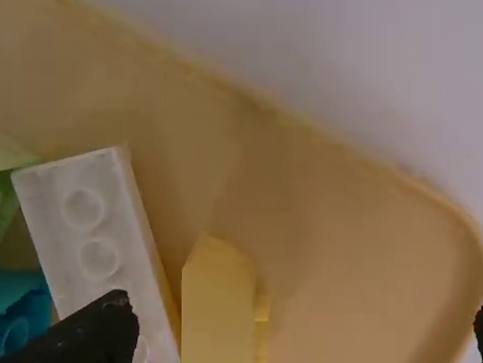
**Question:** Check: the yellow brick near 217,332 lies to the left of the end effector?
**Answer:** Yes

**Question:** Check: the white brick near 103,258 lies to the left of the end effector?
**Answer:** Yes

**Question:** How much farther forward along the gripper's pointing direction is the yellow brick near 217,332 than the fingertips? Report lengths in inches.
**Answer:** 0.4

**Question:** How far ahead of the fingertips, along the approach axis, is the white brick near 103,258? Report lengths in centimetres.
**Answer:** 3.1

